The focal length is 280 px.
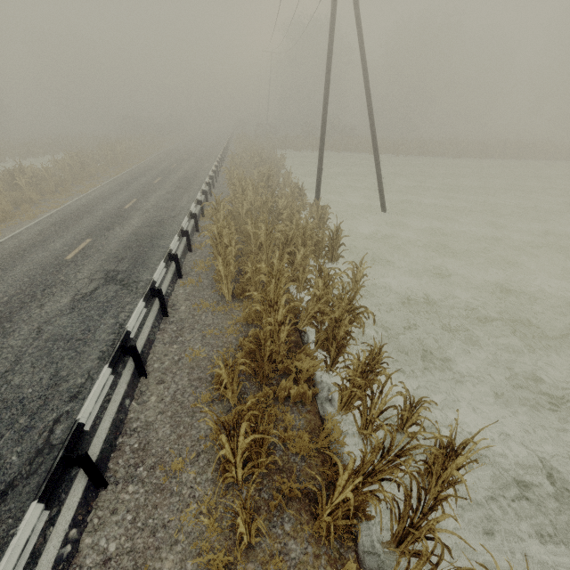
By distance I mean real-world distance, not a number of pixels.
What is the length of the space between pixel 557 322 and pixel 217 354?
32.4ft

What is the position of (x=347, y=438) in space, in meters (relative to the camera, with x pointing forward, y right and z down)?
(5.24, 1.15, 2.82)

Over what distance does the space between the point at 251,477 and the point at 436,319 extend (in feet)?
22.4

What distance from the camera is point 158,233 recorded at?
11938mm

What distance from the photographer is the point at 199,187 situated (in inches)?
746

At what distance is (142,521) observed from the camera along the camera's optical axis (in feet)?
12.6

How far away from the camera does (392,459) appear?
381cm

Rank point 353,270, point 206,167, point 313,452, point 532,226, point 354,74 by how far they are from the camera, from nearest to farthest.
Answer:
1. point 313,452
2. point 353,270
3. point 532,226
4. point 206,167
5. point 354,74

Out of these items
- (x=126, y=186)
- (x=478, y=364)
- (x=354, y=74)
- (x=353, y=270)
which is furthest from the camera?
(x=354, y=74)

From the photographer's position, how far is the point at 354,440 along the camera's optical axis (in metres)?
5.26

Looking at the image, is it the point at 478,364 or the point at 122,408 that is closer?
the point at 122,408

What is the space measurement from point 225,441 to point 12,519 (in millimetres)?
3020

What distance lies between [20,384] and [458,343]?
992cm

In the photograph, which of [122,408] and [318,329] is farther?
[318,329]

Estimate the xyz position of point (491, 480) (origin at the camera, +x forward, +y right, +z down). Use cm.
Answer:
(478, 346, 328)

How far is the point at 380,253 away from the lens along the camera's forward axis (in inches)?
486

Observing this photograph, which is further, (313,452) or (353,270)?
(353,270)

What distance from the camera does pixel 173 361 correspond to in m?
6.26

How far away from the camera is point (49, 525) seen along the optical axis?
3674 millimetres

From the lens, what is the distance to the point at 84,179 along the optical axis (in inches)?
838
